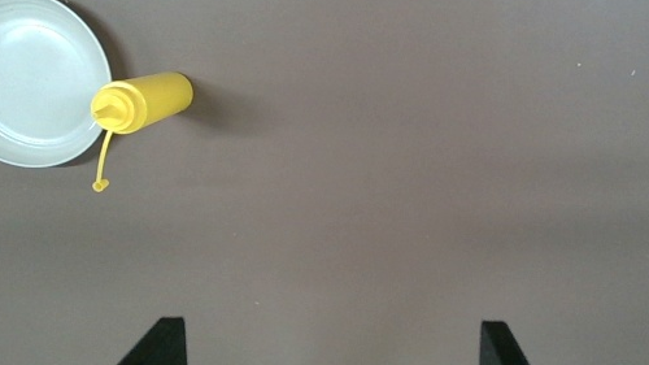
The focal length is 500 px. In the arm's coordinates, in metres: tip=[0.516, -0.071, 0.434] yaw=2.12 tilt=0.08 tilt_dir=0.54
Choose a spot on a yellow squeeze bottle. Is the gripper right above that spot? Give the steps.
Yellow squeeze bottle: pixel (131, 104)
Going straight down, the gripper lands at: (357, 129)
Gap right in the picture ≈ -0.193 m
Gap up in the picture ≈ 0.047 m
Picture right, in the arm's axes = (cos(yaw), sin(yaw)) = (cos(2.12), sin(2.12)) = (-0.522, 0.853)
Picture up, in the arm's axes = (-sin(yaw), cos(yaw)) = (-0.853, -0.522)
Move = gap right × picture right + gap up × picture up = -0.193 × (-0.522, 0.853) + 0.047 × (-0.853, -0.522) = (0.061, -0.189) m
Target = tip + move = (0.516, -0.071) + (0.061, -0.189) = (0.577, -0.260) m
Distance to move = √(0.061² + (-0.189)²) = 0.199 m
Lined up (within 0.02 m)? 0.199 ≥ 0.02, so no
